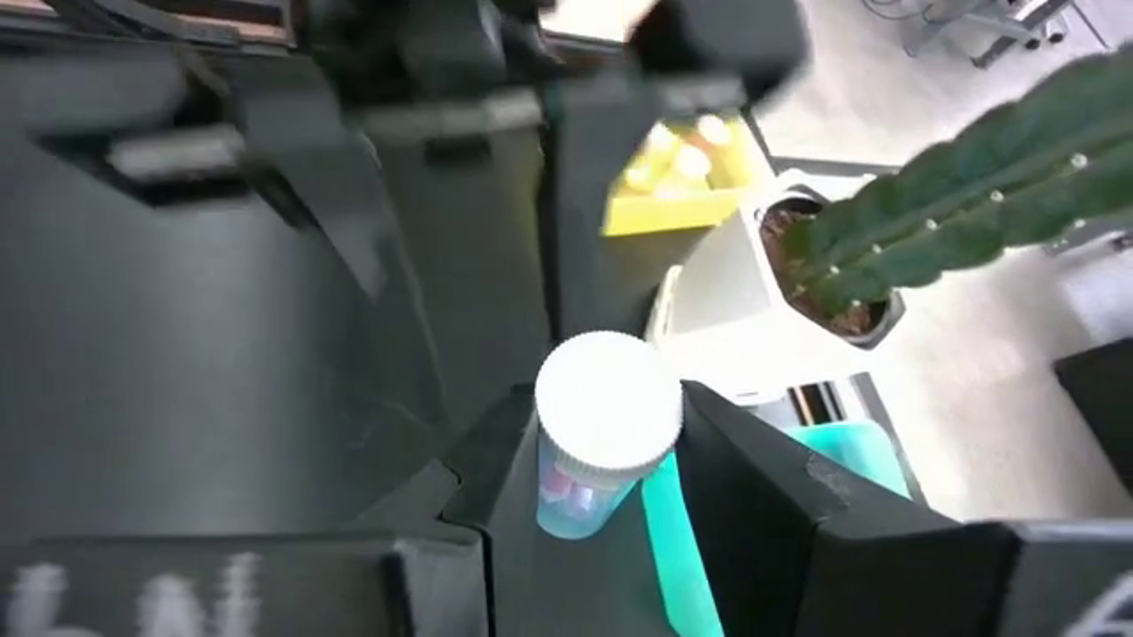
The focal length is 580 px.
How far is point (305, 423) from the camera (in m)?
0.340
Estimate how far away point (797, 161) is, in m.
1.985
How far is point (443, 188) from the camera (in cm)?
44.2
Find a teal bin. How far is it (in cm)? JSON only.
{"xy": [855, 443], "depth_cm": 41.9}
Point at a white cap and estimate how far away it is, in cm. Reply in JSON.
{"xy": [608, 386], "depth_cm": 9.9}
